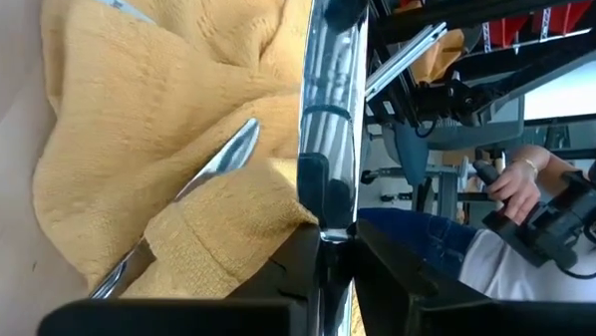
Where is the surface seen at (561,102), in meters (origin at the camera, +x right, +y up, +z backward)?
(2.057, 0.513, -2.498)

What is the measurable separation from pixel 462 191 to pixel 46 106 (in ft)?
7.685

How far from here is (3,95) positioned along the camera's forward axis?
0.446 feet

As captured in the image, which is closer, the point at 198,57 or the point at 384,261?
the point at 384,261

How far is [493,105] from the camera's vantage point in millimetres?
587

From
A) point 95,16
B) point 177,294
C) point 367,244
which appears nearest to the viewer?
point 367,244

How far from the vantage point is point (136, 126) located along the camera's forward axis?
17.1 cm

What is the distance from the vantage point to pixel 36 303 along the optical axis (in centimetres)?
14.2

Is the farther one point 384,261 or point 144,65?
point 144,65

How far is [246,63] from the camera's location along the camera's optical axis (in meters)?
0.233

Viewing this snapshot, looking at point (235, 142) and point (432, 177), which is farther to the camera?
point (432, 177)

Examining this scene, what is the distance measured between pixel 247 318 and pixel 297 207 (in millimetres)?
65

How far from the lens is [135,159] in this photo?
168mm

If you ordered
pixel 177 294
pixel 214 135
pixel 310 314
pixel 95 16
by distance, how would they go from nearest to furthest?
pixel 310 314
pixel 177 294
pixel 95 16
pixel 214 135

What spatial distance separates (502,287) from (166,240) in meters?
0.655

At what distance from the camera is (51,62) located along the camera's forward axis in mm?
150

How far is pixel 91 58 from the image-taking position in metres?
0.151

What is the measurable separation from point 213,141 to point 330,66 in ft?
0.366

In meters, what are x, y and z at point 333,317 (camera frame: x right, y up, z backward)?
(0.010, -0.044, -0.093)

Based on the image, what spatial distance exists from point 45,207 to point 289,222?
12.2 cm

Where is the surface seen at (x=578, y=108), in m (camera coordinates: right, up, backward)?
(2.171, 0.462, -2.476)

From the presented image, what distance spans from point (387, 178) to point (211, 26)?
2340 millimetres

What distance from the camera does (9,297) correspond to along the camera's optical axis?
0.135 m
